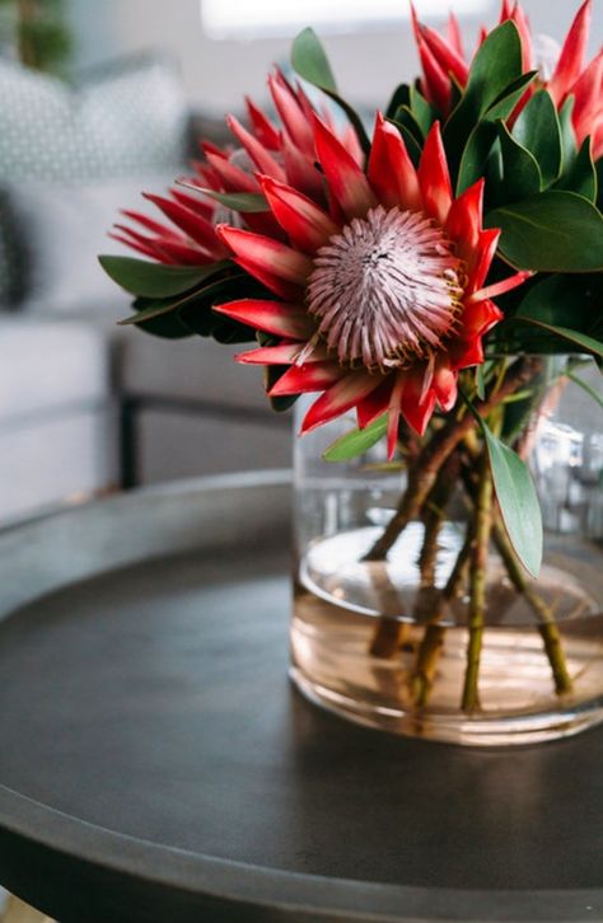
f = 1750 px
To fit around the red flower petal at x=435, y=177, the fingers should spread 15mm.
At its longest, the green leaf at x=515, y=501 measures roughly 86mm.
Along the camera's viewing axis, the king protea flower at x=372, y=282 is 841mm out.
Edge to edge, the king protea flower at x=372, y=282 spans 167mm.
